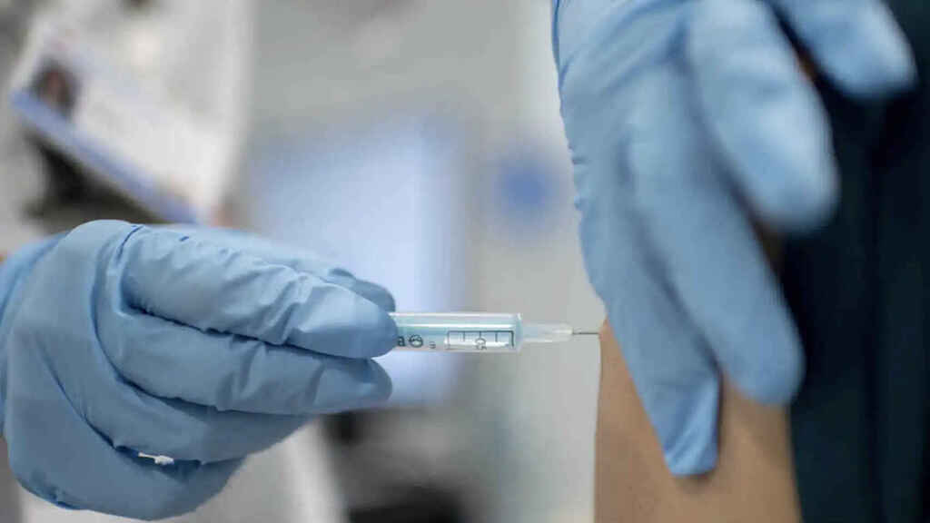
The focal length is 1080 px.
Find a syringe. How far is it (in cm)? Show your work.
Pixel: (474, 331)
Edge pixels: (398, 331), (595, 335)
Size in pixels = sqrt((595 - 398)^2 + (335 - 331)^2) = 197 px
Real size ≈ 5.6 cm
Distance = focal length * real size / size in pixels = 1080 * 5.6 / 197 = 30.7 cm
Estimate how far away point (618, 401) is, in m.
0.290
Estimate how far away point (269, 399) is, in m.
0.295
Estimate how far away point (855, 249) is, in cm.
23.4
